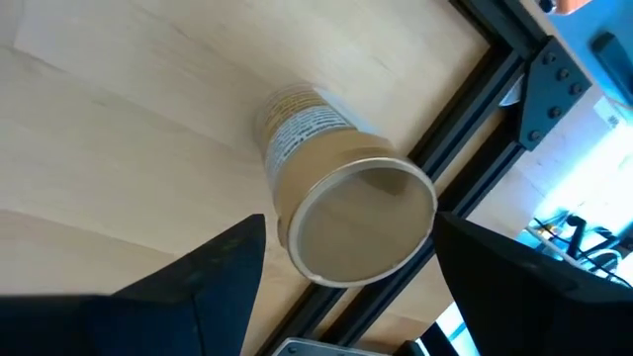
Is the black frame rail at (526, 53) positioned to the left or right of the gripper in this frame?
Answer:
Right, as far as I can tell.
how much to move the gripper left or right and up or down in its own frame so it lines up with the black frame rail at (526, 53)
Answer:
Move 5.0 inches to the right and 2.3 inches up.
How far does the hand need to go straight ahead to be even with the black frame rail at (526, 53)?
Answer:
About 5.0 inches along the axis.
